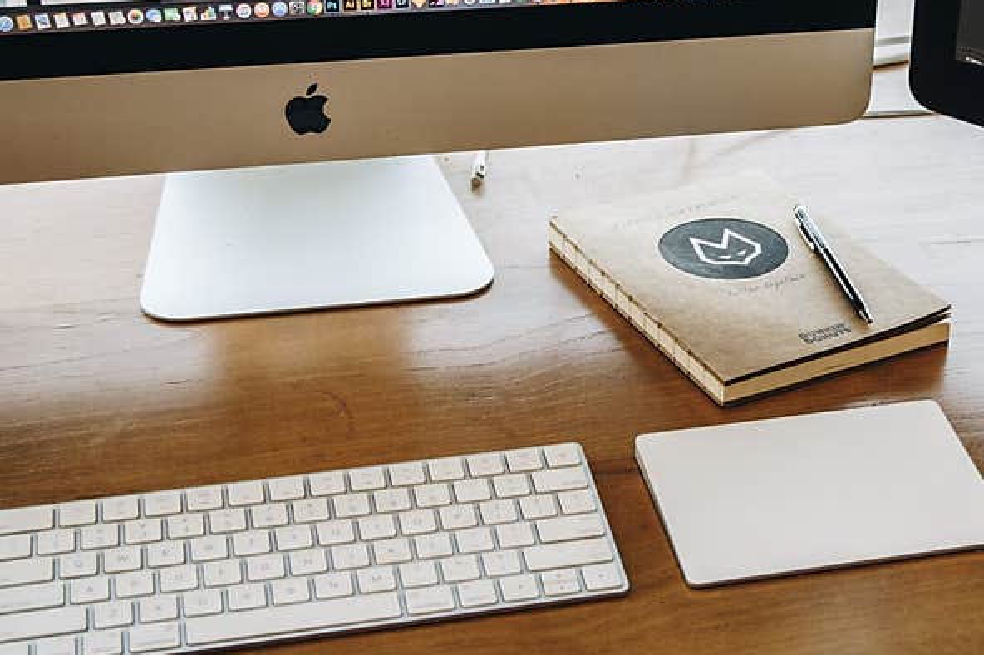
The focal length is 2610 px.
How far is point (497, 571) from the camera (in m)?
1.167
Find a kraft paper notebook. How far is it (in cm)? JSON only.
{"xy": [742, 285], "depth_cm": 137.1}
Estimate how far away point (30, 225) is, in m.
1.443
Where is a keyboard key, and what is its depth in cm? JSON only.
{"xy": [293, 619], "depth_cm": 113.5}
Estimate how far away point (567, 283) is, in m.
1.406
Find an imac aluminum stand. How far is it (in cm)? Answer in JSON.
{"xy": [308, 240], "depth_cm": 141.1}
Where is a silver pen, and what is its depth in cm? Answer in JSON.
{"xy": [831, 261], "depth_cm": 138.6}
